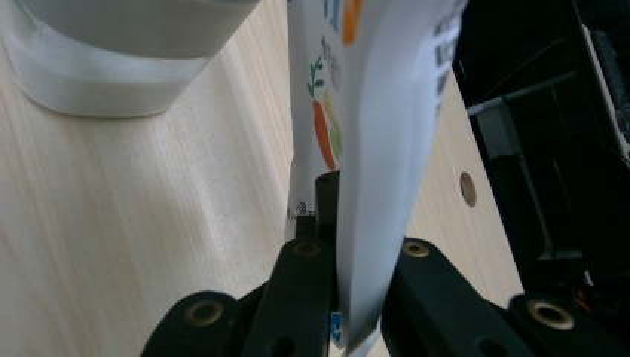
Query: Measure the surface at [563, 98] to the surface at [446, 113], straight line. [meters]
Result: 1.301
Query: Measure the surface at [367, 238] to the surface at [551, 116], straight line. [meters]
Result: 1.774
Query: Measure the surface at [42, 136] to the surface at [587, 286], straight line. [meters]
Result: 1.526
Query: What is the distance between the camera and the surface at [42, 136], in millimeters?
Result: 145
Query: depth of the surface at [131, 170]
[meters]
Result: 0.166
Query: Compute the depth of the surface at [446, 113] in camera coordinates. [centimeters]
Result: 44.5
